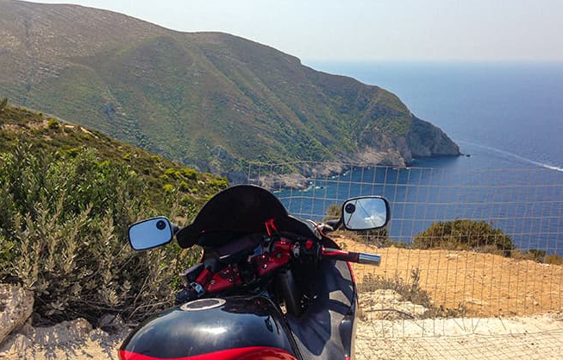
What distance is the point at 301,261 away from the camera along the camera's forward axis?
7.96 ft

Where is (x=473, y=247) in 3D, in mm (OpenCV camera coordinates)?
(4395, 1538, 11678)

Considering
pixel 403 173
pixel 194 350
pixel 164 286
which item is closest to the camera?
pixel 194 350

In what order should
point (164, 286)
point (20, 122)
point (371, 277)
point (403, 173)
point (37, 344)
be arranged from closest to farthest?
point (37, 344), point (164, 286), point (371, 277), point (20, 122), point (403, 173)

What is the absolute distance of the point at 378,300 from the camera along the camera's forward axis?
6481 mm

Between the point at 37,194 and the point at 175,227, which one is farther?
the point at 37,194

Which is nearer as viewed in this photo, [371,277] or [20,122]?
[371,277]

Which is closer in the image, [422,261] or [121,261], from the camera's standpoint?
[121,261]

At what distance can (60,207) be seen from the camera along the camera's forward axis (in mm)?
4161

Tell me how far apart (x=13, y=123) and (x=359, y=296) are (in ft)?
90.0

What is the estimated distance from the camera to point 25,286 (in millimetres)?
3711

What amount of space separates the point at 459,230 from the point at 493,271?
8.02ft

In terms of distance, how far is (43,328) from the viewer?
384 centimetres

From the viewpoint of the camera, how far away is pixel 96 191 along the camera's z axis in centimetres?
497

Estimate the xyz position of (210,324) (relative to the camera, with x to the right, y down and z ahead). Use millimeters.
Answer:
(-207, 422, 1505)

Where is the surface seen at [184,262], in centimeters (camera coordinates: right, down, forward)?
(-90, 75, 473)

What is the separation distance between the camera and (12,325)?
11.8 ft

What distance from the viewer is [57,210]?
167 inches

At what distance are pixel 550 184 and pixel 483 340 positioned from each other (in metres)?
3.20

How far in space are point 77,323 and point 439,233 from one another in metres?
10.1

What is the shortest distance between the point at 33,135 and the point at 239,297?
29705mm

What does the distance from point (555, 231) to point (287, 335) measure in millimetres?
7708

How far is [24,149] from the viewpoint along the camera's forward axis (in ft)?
17.3
